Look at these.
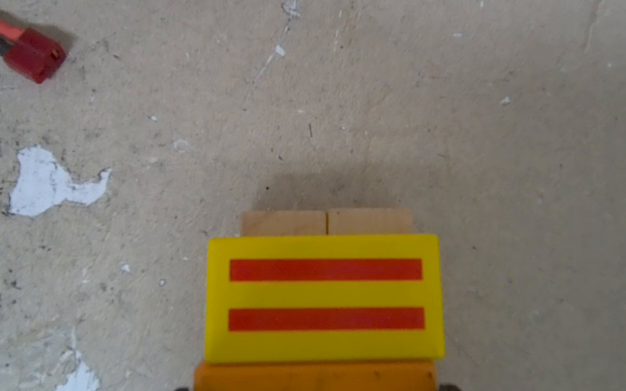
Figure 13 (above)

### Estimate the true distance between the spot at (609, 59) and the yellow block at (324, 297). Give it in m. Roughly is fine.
roughly 0.13 metres

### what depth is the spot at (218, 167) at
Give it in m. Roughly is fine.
roughly 0.13 metres

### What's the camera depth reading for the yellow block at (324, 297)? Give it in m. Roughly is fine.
roughly 0.10 metres

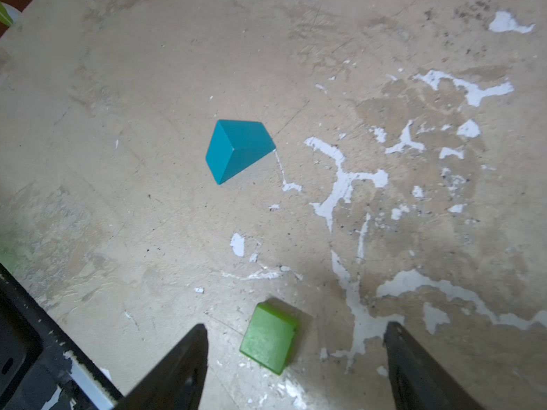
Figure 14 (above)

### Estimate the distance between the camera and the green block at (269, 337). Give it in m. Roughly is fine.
roughly 0.15 metres

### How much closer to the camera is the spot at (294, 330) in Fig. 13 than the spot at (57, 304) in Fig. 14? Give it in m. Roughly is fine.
0.12 metres

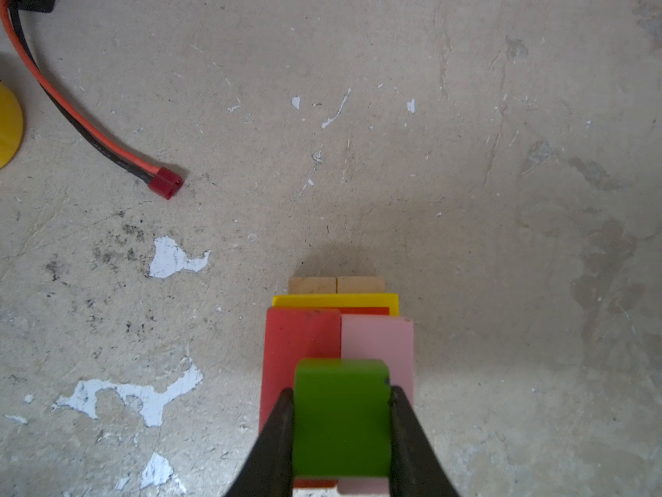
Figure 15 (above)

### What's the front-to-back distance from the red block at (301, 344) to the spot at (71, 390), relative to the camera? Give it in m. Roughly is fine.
roughly 0.03 metres

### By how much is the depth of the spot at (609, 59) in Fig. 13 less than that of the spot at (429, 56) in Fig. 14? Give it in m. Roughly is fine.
0.05 metres

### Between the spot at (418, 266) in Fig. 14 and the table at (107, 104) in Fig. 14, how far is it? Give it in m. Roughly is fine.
roughly 0.33 metres

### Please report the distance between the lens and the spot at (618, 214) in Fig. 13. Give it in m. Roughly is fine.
roughly 0.13 metres

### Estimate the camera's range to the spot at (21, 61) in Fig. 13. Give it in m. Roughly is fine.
roughly 0.12 metres

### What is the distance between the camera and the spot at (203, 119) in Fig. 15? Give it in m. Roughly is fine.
roughly 0.16 metres

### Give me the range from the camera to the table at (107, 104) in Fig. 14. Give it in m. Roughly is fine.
roughly 0.27 metres

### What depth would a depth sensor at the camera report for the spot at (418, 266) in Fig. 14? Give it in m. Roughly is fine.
roughly 0.15 metres

